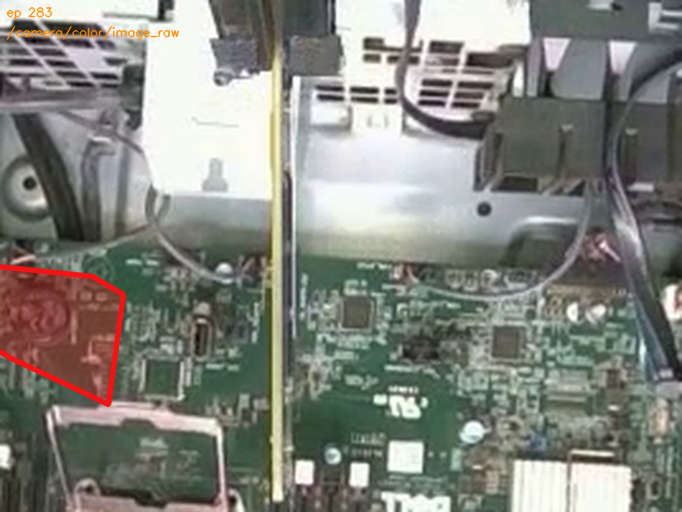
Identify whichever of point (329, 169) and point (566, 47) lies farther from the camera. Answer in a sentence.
Looking at point (329, 169) and point (566, 47), the one further back is point (329, 169).
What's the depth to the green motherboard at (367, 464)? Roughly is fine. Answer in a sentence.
The picture puts the green motherboard at (367, 464) at a depth of 39 centimeters.
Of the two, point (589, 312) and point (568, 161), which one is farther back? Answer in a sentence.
Between point (589, 312) and point (568, 161), the one lying at greater depth is point (589, 312).
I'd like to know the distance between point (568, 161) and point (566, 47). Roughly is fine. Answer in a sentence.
Point (568, 161) and point (566, 47) sit about 4 centimeters from each other.
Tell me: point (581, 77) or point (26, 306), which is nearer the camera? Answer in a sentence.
Of point (581, 77) and point (26, 306), nearest the camera position is point (581, 77).
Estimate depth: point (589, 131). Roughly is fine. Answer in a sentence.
From the viewpoint of this photo, point (589, 131) is 32 centimeters away.
